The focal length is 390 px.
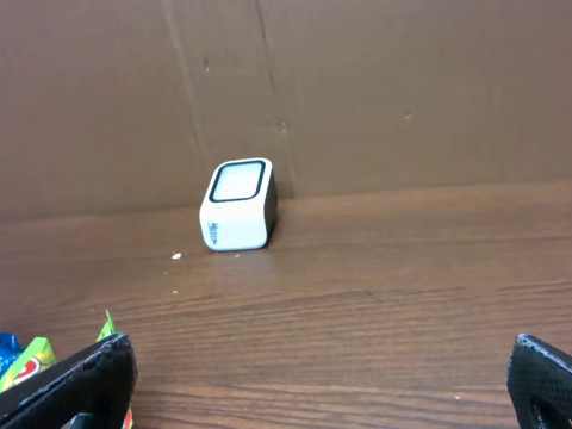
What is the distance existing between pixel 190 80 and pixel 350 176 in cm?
29.3

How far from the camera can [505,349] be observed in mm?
296

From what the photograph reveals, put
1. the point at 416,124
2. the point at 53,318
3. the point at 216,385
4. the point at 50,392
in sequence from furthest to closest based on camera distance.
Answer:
the point at 416,124
the point at 53,318
the point at 216,385
the point at 50,392

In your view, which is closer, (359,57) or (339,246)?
(339,246)

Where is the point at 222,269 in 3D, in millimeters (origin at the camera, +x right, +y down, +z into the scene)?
(-78, 69, 491)

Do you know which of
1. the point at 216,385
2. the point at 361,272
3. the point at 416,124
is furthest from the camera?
the point at 416,124

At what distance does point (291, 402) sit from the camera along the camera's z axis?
0.298m

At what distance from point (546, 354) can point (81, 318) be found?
48.2cm

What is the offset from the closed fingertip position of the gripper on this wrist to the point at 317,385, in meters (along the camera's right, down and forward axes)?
(0.017, 0.101, 0.211)

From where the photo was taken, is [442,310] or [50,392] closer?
[50,392]

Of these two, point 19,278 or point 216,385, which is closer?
point 216,385

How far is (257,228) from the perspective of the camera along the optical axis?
50.7cm

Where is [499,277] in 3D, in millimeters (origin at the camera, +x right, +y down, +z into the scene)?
(217, 64, 374)

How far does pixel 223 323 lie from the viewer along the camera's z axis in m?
0.398

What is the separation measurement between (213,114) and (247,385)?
0.438 m

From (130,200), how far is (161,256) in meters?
0.232

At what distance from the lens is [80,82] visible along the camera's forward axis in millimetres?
661

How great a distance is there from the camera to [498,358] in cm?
29.1

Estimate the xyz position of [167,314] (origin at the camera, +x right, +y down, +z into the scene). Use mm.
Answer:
(-127, 108, 432)

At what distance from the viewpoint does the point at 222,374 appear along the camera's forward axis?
33.8cm

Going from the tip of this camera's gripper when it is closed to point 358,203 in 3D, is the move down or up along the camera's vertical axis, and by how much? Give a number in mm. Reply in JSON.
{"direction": "up", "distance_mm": 52}

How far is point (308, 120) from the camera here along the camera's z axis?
1.956 ft

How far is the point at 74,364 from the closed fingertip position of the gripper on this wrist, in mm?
52

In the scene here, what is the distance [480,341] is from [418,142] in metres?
0.339

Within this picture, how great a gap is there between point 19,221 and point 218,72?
1.731ft

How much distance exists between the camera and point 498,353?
0.294 m

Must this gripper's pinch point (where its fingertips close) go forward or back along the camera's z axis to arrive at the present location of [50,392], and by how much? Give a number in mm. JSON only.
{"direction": "back", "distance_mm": 24}
